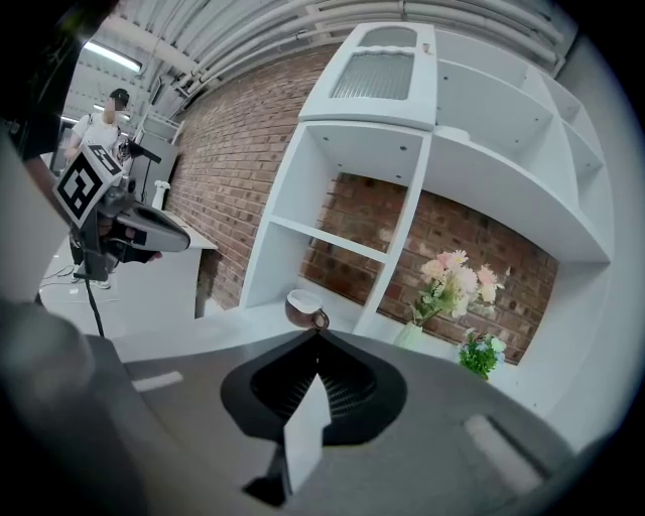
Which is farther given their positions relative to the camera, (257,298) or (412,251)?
(412,251)

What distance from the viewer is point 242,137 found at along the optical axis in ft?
2.683

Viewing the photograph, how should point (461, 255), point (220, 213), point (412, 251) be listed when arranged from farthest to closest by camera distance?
1. point (220, 213)
2. point (412, 251)
3. point (461, 255)

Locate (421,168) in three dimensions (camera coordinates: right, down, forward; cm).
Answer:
(17.1, -14.7, 20.9)

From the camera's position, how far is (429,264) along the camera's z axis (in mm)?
269

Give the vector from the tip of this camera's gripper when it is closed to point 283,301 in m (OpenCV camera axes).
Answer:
(-0.108, 0.091, 0.350)

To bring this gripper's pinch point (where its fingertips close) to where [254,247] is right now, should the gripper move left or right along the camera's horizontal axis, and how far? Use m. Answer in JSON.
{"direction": "left", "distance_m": 0.148}

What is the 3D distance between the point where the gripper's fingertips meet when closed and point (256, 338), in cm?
25.5

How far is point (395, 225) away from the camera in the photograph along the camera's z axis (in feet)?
1.660

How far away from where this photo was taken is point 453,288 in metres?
0.234

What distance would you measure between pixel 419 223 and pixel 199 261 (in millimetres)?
1098

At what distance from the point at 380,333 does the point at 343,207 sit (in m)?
0.474

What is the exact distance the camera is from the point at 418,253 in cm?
47.8

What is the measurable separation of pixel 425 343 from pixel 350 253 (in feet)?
1.326

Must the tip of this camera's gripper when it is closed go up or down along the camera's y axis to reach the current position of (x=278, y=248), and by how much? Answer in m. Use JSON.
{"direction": "up", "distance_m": 0.072}

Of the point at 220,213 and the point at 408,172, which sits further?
the point at 220,213

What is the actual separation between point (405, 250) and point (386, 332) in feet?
0.932

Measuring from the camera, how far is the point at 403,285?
1.627ft

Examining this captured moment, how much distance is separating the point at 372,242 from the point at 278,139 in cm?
73.8

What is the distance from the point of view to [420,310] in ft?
0.993

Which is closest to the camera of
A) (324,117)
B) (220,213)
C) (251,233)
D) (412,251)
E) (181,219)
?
(324,117)

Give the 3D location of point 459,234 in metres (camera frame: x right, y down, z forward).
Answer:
(0.484, -0.075, 0.423)

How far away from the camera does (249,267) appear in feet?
1.137

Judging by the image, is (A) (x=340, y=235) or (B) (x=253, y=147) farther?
(B) (x=253, y=147)

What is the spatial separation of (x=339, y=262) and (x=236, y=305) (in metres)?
0.660

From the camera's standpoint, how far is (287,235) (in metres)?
0.401

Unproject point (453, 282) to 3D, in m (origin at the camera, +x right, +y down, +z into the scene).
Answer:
(0.252, 0.052, 0.235)
